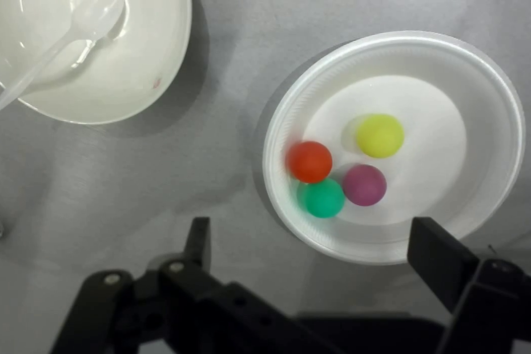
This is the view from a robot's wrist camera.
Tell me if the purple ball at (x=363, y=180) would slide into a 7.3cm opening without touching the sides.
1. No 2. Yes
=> 2
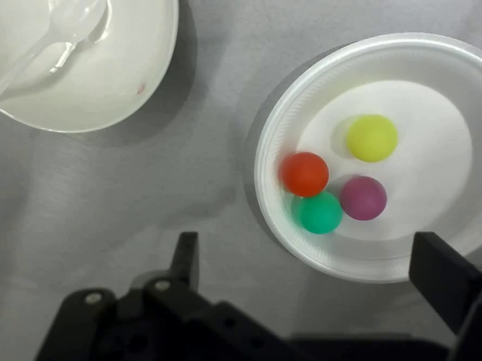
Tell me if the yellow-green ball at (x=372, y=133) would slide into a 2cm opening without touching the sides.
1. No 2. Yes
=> 1
